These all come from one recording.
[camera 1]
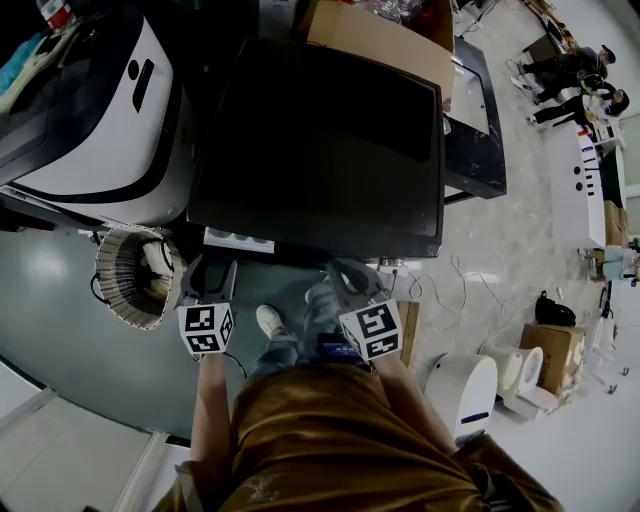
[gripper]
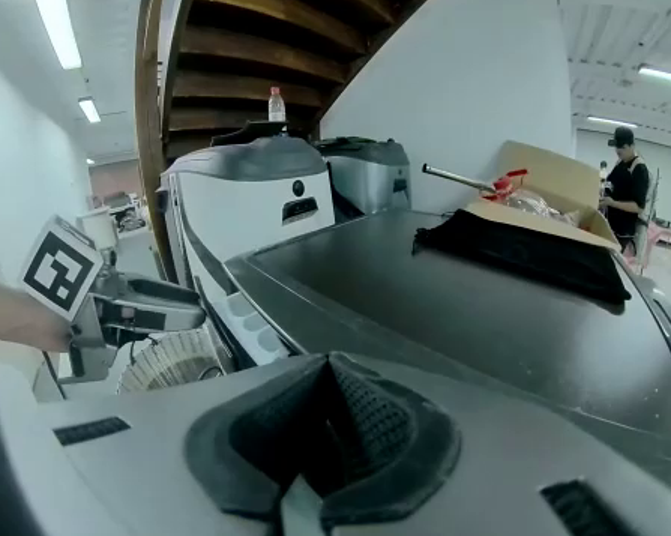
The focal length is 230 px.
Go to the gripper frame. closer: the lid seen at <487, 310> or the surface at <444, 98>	the lid seen at <487, 310>
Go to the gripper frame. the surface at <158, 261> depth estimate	152.0 centimetres
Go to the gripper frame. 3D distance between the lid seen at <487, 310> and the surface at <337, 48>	164.5 centimetres
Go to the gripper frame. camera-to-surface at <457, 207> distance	128.9 centimetres
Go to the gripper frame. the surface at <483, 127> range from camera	99.0 centimetres
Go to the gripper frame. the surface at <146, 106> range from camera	88.9 centimetres
